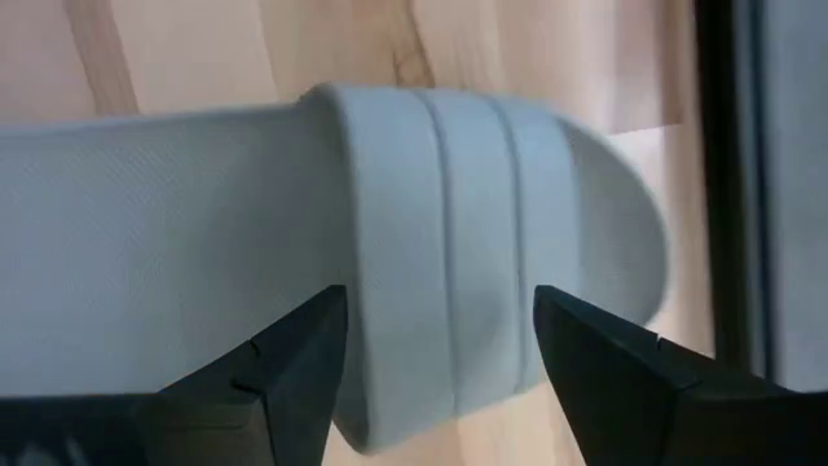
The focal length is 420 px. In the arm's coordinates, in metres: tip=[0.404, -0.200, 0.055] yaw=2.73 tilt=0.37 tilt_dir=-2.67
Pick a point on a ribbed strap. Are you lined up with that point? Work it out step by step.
Ribbed strap: at (440, 259)
Where the gripper would land: (451, 301)
Offset right in the image ≈ -0.003 m
Offset up in the image ≈ 0.012 m
Image right, in the arm's axes = (cos(yaw), sin(yaw)) = (cos(2.73), sin(2.73)) = (-0.916, 0.400)
Image up, in the arm's axes = (-sin(yaw), cos(yaw)) = (-0.400, -0.916)
Move = offset right * image right + offset up * image up = -0.003 * (-0.916, 0.400) + 0.012 * (-0.400, -0.916) = (-0.002, -0.012) m
Target = tip + move = (0.404, -0.200) + (-0.002, -0.012) = (0.402, -0.212) m
Length of the move = sqrt((-0.002)^2 + (-0.012)^2) = 0.012 m
Lined up (within 0.02 m)? 0.012 < 0.02, so yes
